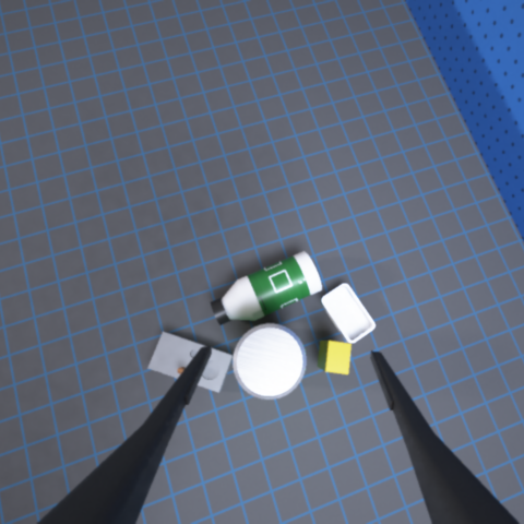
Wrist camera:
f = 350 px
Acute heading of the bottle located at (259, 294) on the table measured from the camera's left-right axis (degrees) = 23
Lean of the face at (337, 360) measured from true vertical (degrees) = 90
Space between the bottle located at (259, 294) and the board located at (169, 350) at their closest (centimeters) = 3
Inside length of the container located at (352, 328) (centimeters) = 6
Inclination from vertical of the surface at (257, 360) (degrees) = 90
